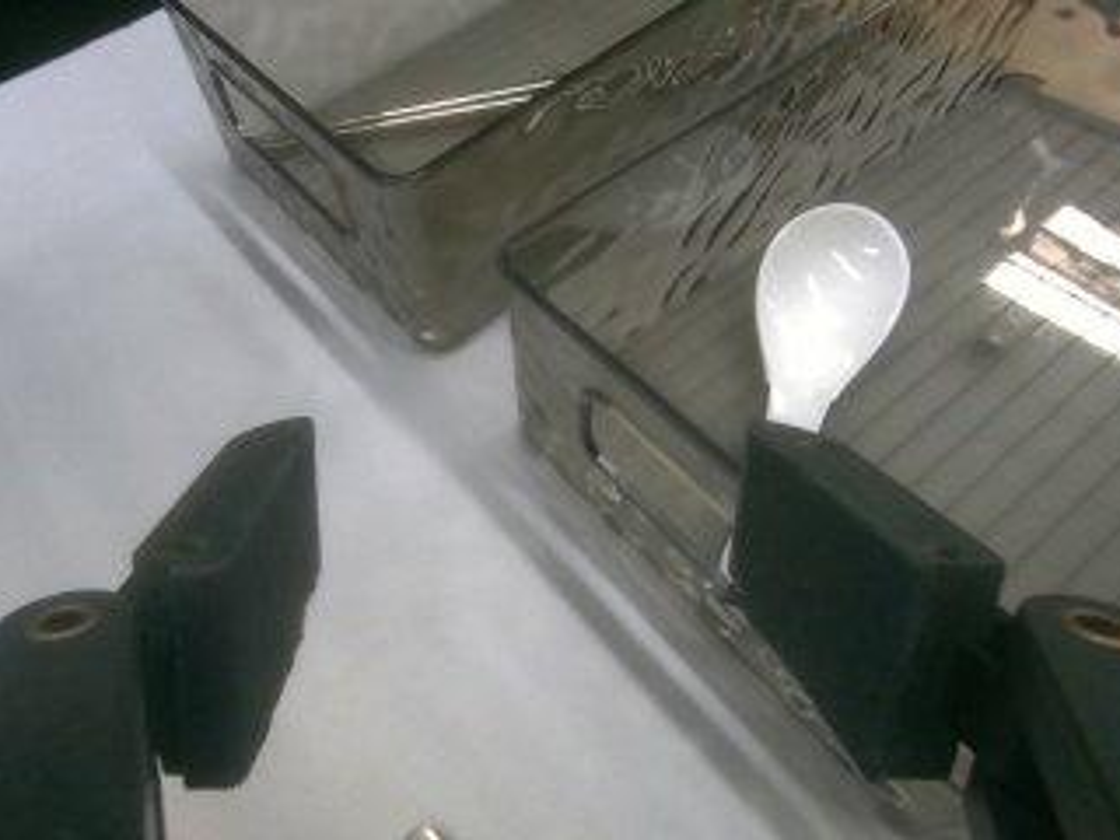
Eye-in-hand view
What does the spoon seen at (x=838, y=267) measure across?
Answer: I'd estimate 4.0cm.
